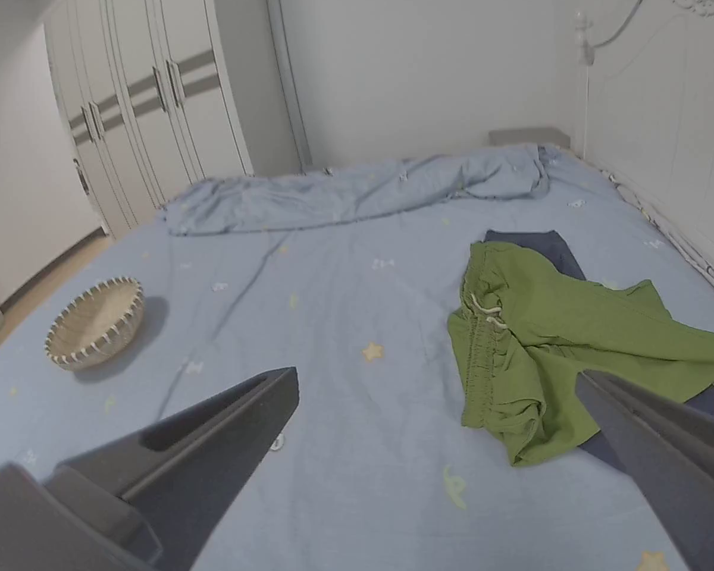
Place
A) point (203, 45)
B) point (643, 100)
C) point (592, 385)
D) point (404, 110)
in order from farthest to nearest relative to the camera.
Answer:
point (404, 110), point (203, 45), point (643, 100), point (592, 385)

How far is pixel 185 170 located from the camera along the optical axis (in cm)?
159.0

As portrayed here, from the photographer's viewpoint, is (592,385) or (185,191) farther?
(185,191)

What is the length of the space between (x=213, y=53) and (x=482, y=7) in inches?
53.97

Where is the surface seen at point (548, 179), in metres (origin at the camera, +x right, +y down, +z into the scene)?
(0.596, -0.322, 0.800)

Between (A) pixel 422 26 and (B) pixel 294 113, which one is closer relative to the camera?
(A) pixel 422 26

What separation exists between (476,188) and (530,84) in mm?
1069

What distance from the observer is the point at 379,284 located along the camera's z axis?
61.9cm

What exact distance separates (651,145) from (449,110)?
120.3 centimetres

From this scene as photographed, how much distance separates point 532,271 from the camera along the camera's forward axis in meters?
0.42

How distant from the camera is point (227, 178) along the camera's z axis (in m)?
1.48

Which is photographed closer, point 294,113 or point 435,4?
point 435,4

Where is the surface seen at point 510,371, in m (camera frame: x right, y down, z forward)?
(0.166, 0.102, 0.317)

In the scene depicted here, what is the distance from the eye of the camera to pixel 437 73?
54.24 inches

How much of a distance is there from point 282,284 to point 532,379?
0.54 meters

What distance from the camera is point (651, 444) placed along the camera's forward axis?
47 millimetres

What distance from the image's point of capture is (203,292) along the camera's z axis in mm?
741

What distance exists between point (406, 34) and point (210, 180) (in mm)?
1247

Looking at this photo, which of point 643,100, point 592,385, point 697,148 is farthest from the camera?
point 643,100

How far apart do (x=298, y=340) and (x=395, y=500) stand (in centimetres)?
30.5

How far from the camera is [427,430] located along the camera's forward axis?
363 mm

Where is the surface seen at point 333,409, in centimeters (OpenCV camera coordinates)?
(-3.6, 16.8, 42.2)

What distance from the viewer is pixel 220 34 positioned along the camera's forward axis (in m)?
1.10
